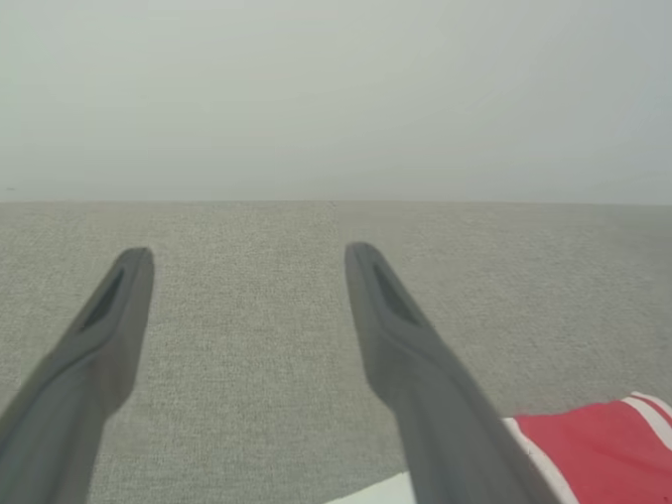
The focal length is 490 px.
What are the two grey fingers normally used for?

Gripping objects

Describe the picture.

Two grey gripper fingers extend over a plain grey surface, with red and white fabric at the lower right and a pale background behind.

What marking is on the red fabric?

White stripes

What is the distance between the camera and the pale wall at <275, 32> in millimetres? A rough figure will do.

502

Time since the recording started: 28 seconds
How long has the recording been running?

The recording has been running for 28 seconds.

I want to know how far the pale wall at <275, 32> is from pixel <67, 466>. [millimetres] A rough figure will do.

513

